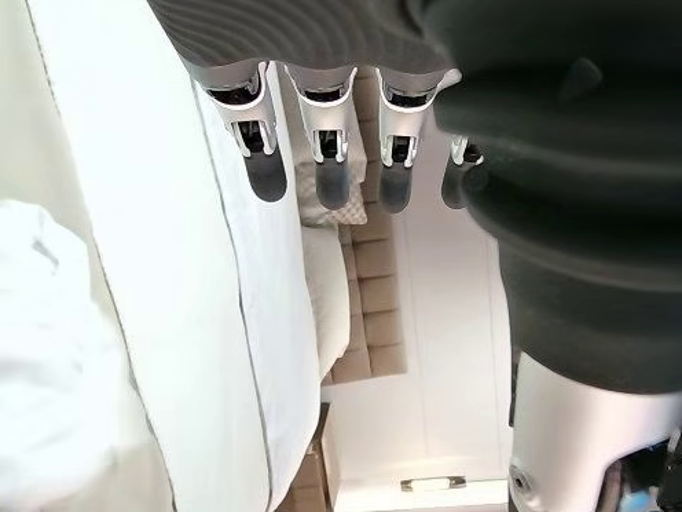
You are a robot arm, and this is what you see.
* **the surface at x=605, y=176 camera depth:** 0.051m.
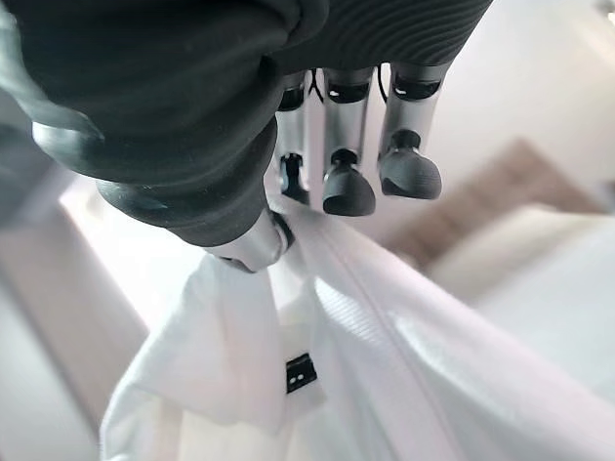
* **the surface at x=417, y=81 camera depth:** 0.111m.
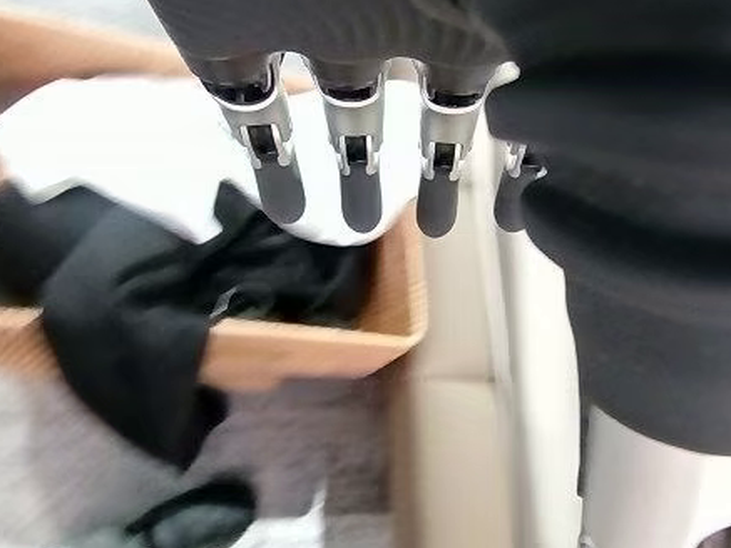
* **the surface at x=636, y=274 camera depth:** 0.058m.
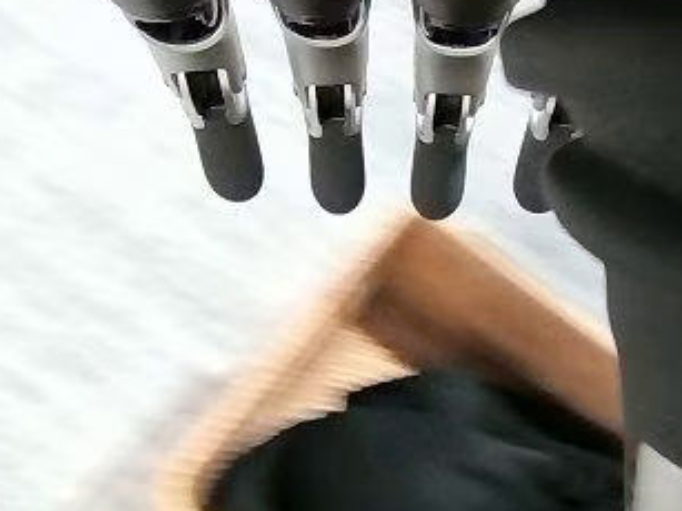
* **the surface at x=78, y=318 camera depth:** 0.663m.
